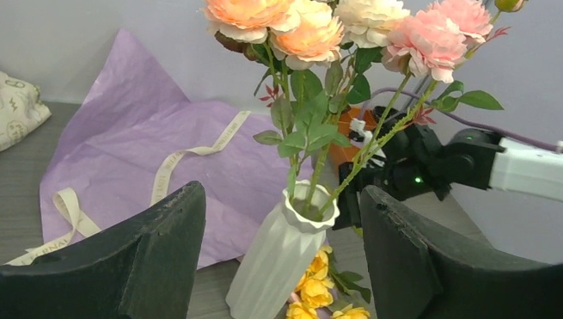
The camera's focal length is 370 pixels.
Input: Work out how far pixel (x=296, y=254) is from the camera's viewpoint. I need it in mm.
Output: 437 millimeters
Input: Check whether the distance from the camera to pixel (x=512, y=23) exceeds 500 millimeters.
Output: yes
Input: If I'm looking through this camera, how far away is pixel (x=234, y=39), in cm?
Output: 28.0 centimeters
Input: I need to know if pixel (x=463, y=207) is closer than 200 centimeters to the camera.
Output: yes
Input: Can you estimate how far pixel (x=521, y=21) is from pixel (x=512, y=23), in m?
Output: 0.021 meters
